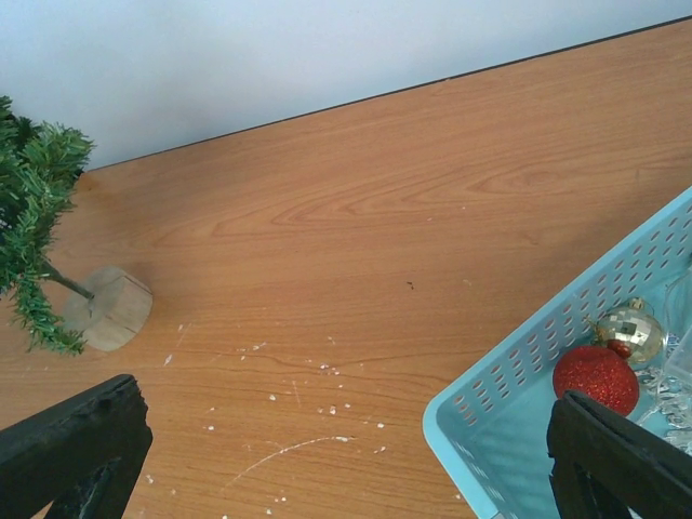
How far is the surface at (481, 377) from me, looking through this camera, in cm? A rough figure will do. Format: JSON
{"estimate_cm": 26}

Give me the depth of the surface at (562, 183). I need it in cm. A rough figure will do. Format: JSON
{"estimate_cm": 40}

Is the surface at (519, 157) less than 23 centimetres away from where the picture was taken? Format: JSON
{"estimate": false}

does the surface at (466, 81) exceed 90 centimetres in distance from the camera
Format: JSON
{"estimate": false}

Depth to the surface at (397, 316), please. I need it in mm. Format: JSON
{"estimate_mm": 388}

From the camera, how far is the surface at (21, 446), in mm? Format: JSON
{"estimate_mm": 62}

